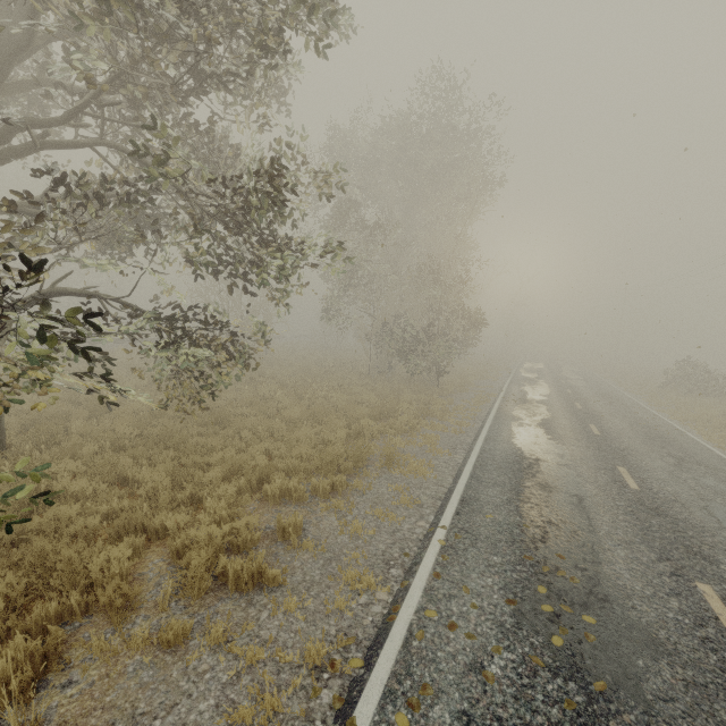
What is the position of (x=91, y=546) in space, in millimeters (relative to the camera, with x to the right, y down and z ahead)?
(-3991, 2691, 5332)

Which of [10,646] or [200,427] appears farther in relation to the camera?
[200,427]

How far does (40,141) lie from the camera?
22.8ft

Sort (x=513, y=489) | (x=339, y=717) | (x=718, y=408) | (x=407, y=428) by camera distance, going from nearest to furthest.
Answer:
(x=339, y=717), (x=513, y=489), (x=407, y=428), (x=718, y=408)

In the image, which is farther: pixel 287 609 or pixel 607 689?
pixel 287 609

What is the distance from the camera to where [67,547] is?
4.58 metres

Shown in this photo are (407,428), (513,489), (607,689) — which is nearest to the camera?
(607,689)

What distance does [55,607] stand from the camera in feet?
13.3

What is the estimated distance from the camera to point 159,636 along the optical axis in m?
3.86

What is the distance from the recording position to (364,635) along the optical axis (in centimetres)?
419

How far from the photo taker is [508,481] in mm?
8383

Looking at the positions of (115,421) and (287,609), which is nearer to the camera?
(287,609)

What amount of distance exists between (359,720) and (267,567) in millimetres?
2115

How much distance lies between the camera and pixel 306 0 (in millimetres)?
4965

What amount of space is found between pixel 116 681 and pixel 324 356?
92.0 feet

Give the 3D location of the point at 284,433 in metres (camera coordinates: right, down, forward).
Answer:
(-2.26, 2.03, 10.41)

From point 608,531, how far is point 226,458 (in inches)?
305

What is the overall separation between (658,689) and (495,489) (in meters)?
4.40

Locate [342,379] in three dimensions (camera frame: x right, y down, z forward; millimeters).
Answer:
(-1179, 924, 20391)

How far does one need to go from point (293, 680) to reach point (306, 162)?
8.17 m

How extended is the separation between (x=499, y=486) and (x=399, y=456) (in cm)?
281

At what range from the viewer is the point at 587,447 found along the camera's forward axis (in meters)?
11.2

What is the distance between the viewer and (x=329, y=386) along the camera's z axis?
17078mm
